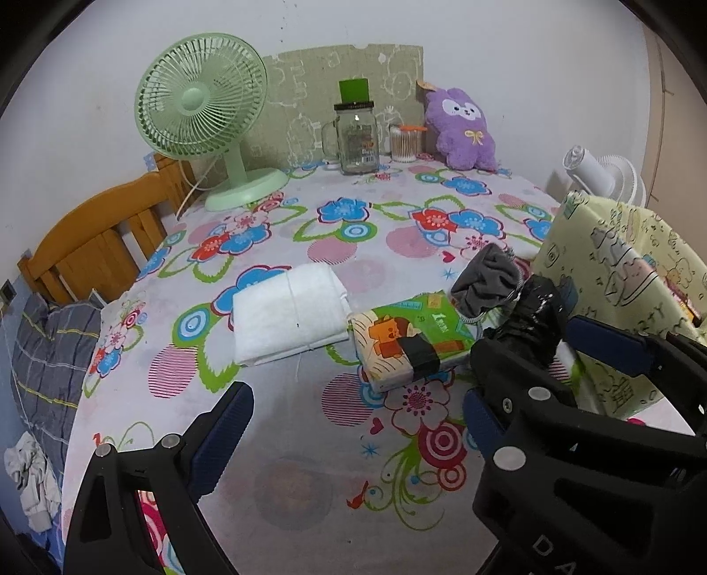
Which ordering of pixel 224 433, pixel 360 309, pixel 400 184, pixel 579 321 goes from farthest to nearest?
pixel 400 184, pixel 360 309, pixel 579 321, pixel 224 433

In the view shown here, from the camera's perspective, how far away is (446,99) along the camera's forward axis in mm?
426

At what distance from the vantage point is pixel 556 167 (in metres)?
0.603

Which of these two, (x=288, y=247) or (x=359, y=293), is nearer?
(x=359, y=293)

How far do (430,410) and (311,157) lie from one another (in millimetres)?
586

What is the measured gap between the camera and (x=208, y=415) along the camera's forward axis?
8.4cm

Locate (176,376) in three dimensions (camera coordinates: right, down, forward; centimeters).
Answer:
(-15.0, 5.6, 18.7)

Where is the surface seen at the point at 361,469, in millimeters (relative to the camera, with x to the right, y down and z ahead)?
(3, 90, 135)

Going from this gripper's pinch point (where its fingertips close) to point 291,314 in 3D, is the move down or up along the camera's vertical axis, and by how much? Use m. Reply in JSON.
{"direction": "up", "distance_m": 0.031}

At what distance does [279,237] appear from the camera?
12.60 inches

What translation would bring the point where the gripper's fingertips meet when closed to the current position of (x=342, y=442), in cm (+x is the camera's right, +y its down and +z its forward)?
(-0.8, 4.4, 1.6)

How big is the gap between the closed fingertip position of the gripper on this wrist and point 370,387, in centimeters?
4.5

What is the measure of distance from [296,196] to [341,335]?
1.020ft

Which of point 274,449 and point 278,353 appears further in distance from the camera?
point 278,353

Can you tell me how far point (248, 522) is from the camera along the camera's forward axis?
0.366 feet

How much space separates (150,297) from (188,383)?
16.4 centimetres

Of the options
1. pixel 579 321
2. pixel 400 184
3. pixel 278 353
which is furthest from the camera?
pixel 400 184

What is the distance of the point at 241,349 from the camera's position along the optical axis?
7.21 inches

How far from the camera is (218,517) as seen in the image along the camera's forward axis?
4.38 inches

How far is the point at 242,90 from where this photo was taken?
0.269m

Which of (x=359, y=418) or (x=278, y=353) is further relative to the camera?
(x=278, y=353)

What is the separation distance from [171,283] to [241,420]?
10.63 inches

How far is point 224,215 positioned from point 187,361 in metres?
0.299

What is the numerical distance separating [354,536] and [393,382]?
9.5 cm

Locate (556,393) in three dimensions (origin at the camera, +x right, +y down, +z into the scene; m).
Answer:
(0.055, 0.023, 0.058)

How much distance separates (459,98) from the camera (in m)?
0.432

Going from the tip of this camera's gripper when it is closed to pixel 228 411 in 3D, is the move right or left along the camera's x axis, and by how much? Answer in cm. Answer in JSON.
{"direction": "left", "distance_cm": 4.7}
